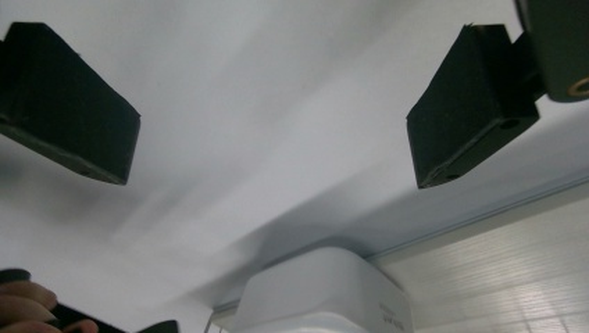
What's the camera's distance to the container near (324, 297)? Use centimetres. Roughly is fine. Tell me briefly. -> Around 18 centimetres.
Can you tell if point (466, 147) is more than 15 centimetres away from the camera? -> no
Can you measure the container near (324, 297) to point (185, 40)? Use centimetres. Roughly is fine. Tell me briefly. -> ~17 centimetres
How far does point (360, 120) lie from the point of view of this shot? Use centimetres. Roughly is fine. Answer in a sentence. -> Point (360, 120) sits about 17 centimetres away.
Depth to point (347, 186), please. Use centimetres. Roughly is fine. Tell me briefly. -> Somewhere near 20 centimetres.
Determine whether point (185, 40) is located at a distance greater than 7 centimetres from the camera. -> yes
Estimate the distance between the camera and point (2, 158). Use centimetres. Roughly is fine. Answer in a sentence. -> Point (2, 158) sits about 26 centimetres away.
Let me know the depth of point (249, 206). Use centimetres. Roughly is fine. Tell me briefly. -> Looks like 23 centimetres.
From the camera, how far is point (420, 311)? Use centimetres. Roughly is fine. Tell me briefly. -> Estimated at 26 centimetres.
